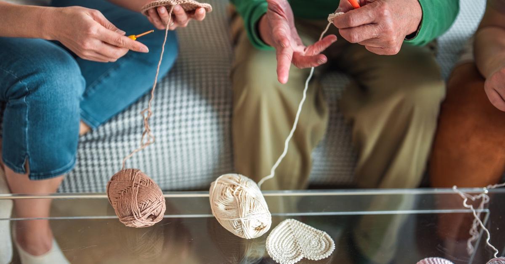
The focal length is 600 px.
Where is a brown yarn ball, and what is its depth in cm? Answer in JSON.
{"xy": [136, 198], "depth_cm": 92.1}
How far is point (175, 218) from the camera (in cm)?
103.8
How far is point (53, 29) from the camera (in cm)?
95.3
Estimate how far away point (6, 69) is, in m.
1.020
